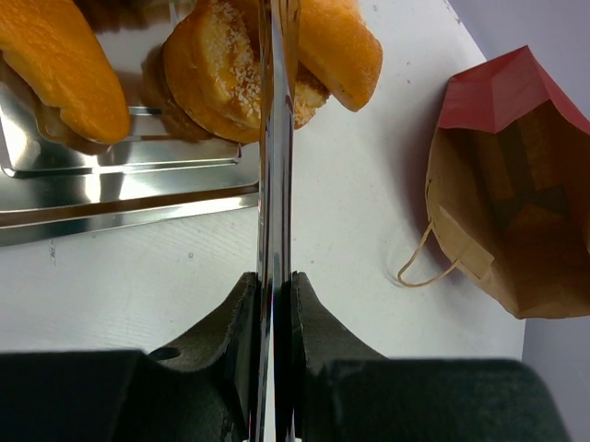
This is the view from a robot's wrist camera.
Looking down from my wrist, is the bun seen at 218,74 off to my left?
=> Yes.
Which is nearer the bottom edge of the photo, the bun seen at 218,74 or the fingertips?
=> The fingertips.
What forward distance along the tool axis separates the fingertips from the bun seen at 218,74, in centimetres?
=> 15.1 centimetres.
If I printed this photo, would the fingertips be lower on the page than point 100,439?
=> No.
